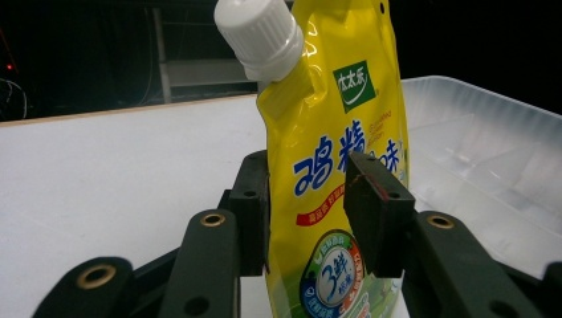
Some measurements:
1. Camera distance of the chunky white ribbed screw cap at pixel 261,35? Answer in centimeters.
Approximately 7.6 centimeters.
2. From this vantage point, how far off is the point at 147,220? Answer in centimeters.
The point at 147,220 sits about 25.5 centimeters away.
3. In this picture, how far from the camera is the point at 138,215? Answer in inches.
The point at 138,215 sits about 10.2 inches away.
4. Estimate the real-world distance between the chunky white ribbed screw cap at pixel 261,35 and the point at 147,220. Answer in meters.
It comes to 0.229 meters.
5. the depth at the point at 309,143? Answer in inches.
3.6 inches from the camera.
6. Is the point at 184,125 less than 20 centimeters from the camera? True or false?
false
